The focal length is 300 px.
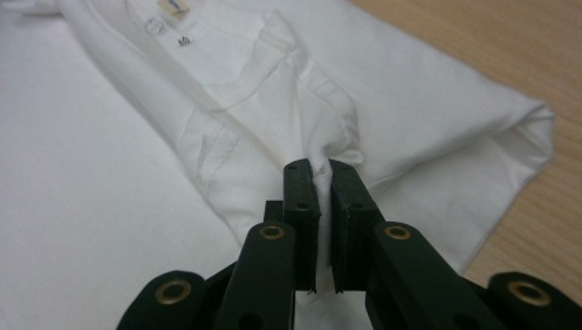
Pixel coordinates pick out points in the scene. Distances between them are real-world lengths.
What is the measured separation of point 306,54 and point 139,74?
79 millimetres

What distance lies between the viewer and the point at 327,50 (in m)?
0.151

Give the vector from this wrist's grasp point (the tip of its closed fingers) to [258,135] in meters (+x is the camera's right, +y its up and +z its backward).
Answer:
(-0.021, 0.018, -0.007)

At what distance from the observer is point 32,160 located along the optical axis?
138mm

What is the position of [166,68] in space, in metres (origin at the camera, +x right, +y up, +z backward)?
(-0.058, 0.045, -0.139)

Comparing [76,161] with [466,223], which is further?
[76,161]

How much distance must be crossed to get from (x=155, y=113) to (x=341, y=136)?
7.9 cm

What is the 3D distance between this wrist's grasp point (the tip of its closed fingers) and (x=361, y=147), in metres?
0.023

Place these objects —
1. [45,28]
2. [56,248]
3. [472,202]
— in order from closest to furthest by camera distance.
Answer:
[472,202], [56,248], [45,28]

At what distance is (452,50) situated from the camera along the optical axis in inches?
6.05

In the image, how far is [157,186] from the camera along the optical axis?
0.424ft

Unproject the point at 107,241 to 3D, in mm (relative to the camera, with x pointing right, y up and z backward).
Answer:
(-75, -31, -121)

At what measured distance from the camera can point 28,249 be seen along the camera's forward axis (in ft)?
0.398

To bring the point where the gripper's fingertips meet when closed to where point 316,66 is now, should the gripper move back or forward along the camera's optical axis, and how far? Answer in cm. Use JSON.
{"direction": "forward", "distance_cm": 2.9}

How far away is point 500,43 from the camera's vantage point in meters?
0.154

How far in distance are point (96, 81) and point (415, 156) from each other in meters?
0.157

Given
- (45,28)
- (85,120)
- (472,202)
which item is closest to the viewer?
(472,202)

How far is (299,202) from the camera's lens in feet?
0.252

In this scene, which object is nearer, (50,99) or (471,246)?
(471,246)

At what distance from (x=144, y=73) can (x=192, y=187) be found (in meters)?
0.061

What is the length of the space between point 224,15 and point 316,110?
3.45 inches

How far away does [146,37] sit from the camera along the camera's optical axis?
15.6 cm

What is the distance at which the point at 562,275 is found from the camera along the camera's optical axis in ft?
0.361

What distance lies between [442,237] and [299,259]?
0.166ft

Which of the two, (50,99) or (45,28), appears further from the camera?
(45,28)

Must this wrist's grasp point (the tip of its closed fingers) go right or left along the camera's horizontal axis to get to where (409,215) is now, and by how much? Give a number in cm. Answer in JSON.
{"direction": "right", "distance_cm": 3.1}

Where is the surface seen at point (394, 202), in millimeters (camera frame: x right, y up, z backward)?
(36, -13, -104)
